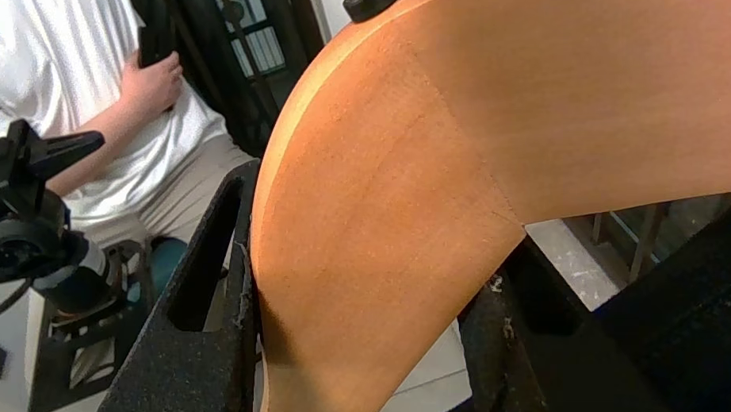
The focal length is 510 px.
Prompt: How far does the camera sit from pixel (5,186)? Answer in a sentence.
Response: Seen from the camera, pixel (5,186) lies at a depth of 427 millimetres.

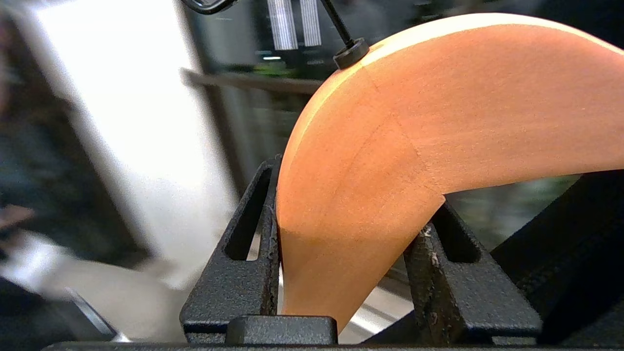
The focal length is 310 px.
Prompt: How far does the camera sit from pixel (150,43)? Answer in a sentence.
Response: Seen from the camera, pixel (150,43) lies at a depth of 1237 millimetres.

